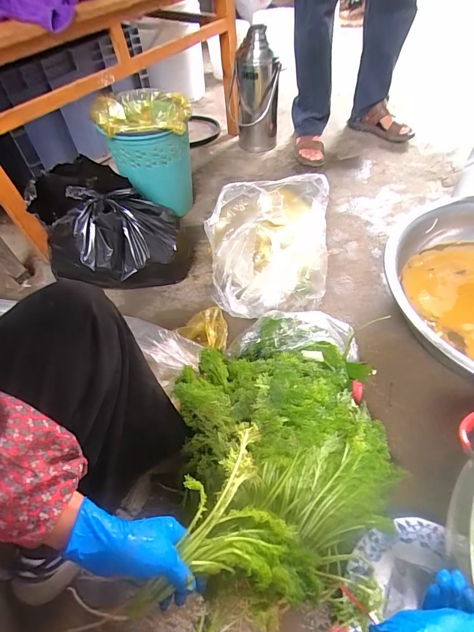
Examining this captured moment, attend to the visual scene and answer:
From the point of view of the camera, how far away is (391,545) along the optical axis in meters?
0.573

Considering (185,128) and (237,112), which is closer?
(185,128)

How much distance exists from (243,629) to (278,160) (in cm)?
126.9

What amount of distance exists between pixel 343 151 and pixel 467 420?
40.19 inches

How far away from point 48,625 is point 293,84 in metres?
1.833

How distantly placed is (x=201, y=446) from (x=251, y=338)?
0.236 m

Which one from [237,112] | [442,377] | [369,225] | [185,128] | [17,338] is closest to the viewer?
[17,338]

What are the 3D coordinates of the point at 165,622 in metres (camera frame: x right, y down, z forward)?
(-0.111, 0.476, 0.550)

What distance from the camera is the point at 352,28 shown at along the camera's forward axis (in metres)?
1.898

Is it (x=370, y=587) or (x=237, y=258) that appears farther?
(x=237, y=258)

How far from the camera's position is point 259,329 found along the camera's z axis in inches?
28.59

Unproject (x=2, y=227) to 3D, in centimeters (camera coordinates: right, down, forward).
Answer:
(-78.0, -29.7, 116.9)

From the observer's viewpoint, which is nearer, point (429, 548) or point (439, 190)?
point (429, 548)

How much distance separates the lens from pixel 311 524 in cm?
54.8

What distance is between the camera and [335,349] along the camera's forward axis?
721 mm

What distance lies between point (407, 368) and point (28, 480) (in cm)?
72.3

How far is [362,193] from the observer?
114.4 cm

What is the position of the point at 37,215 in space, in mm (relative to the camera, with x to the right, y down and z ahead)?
(-522, -263, 917)

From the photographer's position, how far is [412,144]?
1.256 meters

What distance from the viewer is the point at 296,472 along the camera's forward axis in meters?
0.579

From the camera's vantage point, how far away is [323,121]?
122.1 centimetres

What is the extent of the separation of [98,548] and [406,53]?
57.99 inches

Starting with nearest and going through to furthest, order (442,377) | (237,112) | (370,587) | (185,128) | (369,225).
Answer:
(370,587) < (442,377) < (185,128) < (369,225) < (237,112)
